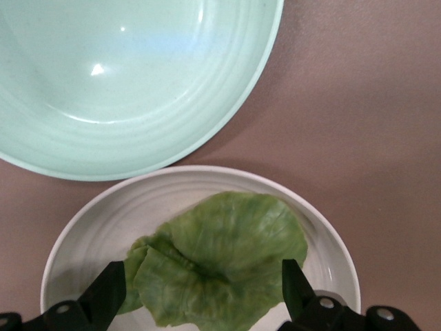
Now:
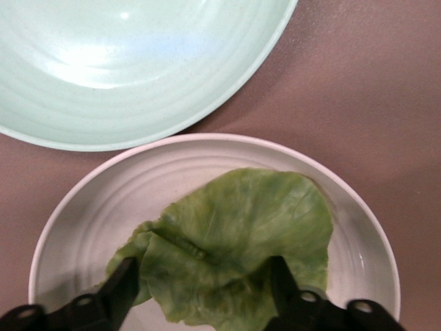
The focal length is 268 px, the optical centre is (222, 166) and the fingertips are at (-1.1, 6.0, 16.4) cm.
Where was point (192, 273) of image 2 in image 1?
[183, 282]
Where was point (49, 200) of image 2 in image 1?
[57, 217]
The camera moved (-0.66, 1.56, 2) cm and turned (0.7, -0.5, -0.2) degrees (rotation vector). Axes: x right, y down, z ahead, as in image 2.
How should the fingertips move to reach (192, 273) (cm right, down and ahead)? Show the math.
Same point in image 1: (183, 282)
Lens distortion: small
Without the rotation = (183, 282) rotated by (-0.7, 0.5, 0.2) degrees = (185, 286)
Parallax in y = 286 − 273 = 13 px
Pixels from centre = 286 − 166 = 120 px
Depth = (focal length × move down − pixels from centre × move ahead) / parallax = (268 × 1.56 − 120 × 2) / 13 = (418.08 − 240) / 13 = 178.08 / 13 = 13.7 cm
Right of the camera = (x − centre x) × depth / focal length = (192 − 222) × 13.7 / 268 = -1.5 cm
Down from the camera = (y − centre y) × depth / focal length = (273 − 166) × 13.7 / 268 = 5.5 cm
Offset = (right, down, depth) − fingertips = (-1.5, 5.5, 13.7) − (-1.1, 6.0, 16.4) = (-0.4, -0.5, -2.7) cm
Would the fingertips close on that exact spot? maybe
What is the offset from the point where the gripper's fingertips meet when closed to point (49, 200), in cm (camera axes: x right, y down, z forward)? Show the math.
Same point in image 1: (57, 217)
Lens distortion: small
Without the rotation = (57, 217) rotated by (-0.7, 0.5, 0.2) degrees = (60, 220)
Parallax in y = 220 − 200 = 20 px
Pixels from centre = 220 − 166 = 54 px
Depth = (focal length × move down − pixels from centre × move ahead) / parallax = (268 × 1.56 − 54 × 2) / 20 = (418.08 − 108) / 20 = 310.08 / 20 = 15.5 cm
Right of the camera = (x − centre x) × depth / focal length = (49 − 222) × 15.5 / 268 = -10.0 cm
Down from the camera = (y − centre y) × depth / focal length = (200 − 166) × 15.5 / 268 = 2.0 cm
Offset = (right, down, depth) − fingertips = (-10.0, 2.0, 15.5) − (-1.1, 6.0, 16.4) = (-8.9, -4.0, -0.9) cm
Would the fingertips close on that exact spot? no
